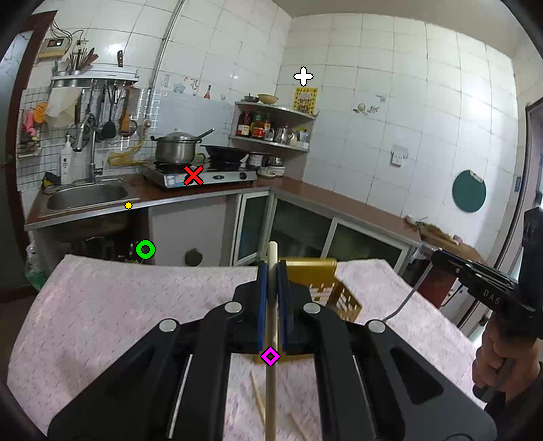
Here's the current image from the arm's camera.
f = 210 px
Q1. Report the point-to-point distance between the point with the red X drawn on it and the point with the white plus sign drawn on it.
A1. It's about 1.578 m.

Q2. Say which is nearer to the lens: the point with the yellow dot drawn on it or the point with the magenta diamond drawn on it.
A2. Pretty sure it's the point with the magenta diamond drawn on it.

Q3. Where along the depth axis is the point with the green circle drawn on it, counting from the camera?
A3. The point with the green circle drawn on it sits about 0.961 m away.

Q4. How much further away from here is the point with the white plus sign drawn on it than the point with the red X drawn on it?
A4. That's about 0.702 m.

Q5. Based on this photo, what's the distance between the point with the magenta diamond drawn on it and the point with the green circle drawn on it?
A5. Roughly 1.103 m.

